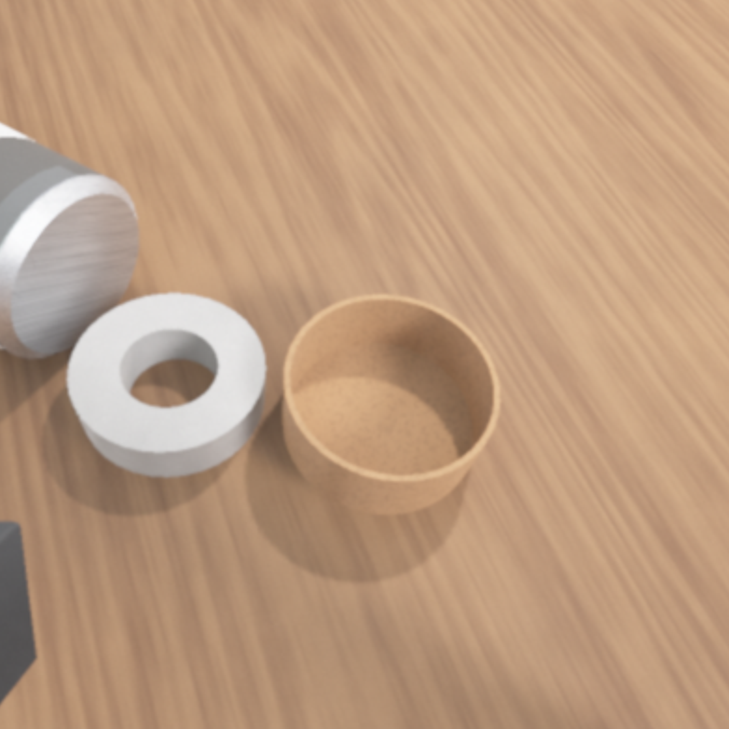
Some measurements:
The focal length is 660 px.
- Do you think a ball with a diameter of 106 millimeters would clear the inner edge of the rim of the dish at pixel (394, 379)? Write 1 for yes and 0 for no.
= 0
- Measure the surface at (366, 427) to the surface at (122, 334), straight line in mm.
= 91
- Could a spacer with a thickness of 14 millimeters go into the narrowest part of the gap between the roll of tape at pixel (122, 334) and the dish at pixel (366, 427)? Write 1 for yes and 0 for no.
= 0
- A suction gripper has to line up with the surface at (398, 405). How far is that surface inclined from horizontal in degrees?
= 0
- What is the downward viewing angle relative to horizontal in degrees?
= 56
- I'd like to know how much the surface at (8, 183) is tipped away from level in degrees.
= 4
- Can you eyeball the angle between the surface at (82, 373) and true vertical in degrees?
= 90
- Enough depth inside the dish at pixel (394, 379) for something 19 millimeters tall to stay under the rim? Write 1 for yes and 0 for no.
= 1
